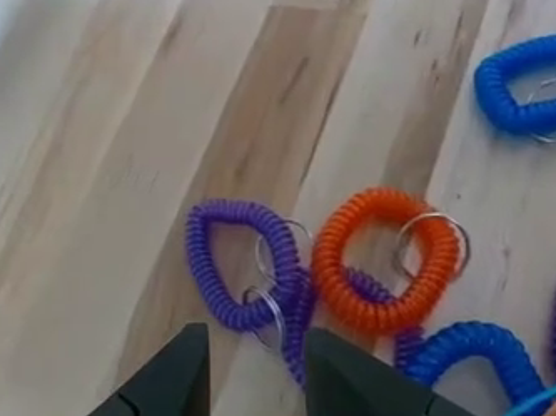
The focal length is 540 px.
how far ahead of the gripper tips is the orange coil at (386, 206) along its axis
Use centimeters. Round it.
9 cm or so.

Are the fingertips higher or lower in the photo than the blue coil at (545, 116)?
The fingertips are lower in the photo.

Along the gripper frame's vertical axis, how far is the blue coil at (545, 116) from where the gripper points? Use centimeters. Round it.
It's 4 cm up in the gripper's frame.

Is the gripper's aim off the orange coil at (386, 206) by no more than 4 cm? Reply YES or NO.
NO

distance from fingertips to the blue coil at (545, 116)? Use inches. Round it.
Distance is 6 in.

